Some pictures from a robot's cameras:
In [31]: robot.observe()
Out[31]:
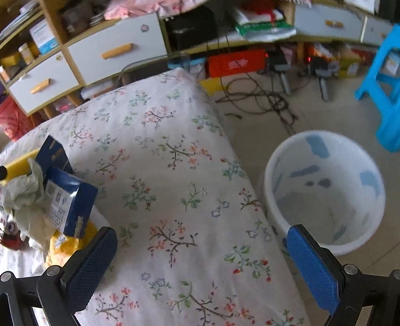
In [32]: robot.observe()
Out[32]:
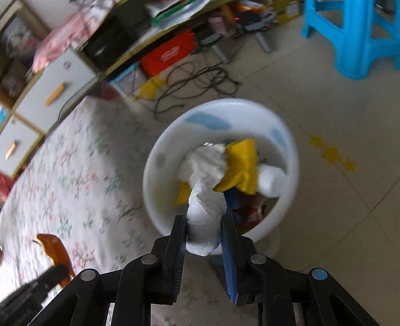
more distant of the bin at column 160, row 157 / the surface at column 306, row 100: the surface at column 306, row 100
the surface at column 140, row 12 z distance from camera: 613 millimetres
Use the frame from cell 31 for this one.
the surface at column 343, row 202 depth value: 284 millimetres
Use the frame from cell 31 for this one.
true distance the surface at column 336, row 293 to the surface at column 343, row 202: 322 millimetres
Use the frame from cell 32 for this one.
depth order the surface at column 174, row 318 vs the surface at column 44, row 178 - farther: the surface at column 44, row 178
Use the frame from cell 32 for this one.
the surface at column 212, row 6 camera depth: 627 millimetres
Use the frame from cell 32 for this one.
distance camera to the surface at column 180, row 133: 272 millimetres
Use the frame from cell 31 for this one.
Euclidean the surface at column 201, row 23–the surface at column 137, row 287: 802 millimetres
